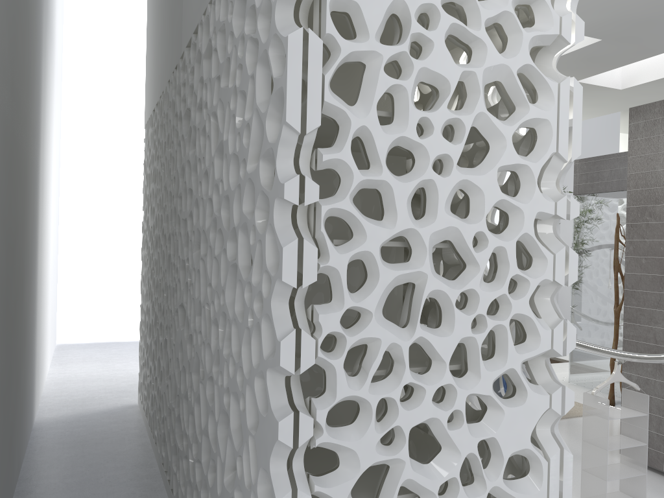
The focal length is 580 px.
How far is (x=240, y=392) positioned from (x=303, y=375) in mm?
618

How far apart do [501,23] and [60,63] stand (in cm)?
900

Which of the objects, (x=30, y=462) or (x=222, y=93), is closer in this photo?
(x=222, y=93)

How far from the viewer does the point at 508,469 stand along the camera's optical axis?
2567 mm

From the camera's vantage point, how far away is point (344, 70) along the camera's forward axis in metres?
2.93

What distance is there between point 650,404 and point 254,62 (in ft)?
13.0

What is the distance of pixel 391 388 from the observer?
2.01m

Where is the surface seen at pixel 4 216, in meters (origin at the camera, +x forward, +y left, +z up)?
(3.33, 1.89, 0.19)

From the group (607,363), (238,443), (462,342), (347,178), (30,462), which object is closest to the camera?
(347,178)

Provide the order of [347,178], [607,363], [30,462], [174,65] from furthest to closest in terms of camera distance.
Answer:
[607,363] → [30,462] → [174,65] → [347,178]

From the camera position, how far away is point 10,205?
357 centimetres

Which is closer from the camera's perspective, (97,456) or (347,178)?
(347,178)

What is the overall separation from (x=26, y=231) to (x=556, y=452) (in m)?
4.16

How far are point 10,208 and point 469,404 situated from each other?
117 inches

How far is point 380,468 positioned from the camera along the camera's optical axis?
2.45 meters

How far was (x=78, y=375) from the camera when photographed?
7.72 meters

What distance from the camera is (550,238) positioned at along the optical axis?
7.71ft

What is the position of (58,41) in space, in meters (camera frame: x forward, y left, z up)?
(8.61, 4.09, 3.11)

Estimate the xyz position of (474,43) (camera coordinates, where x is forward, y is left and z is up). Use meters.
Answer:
(2.15, -0.53, 0.77)

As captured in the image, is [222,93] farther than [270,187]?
Yes

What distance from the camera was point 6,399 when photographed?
140 inches

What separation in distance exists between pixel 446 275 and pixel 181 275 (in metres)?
1.79

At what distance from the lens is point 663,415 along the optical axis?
432cm
